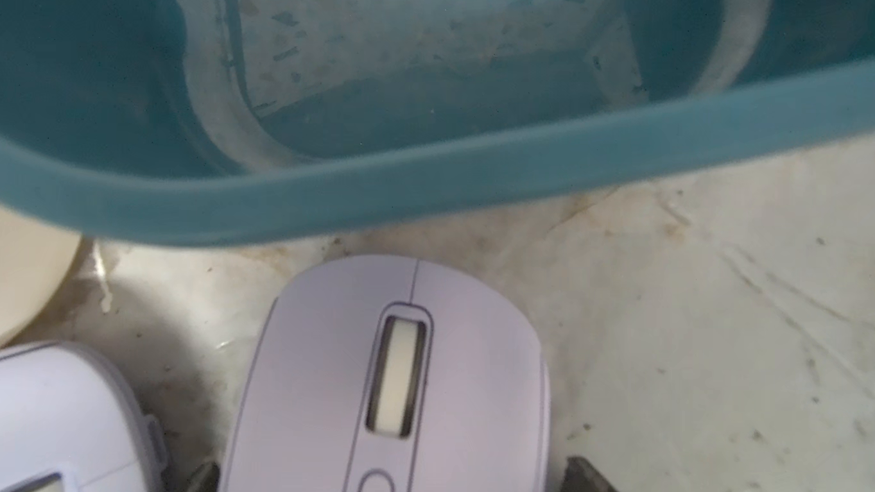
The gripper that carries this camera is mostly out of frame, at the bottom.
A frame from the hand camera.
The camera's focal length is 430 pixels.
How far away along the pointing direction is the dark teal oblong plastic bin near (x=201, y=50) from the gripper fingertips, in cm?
5.1 cm.
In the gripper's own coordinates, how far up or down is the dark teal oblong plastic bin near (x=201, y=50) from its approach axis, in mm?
79 mm up.
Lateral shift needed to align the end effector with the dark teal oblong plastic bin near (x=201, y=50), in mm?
49 mm left.
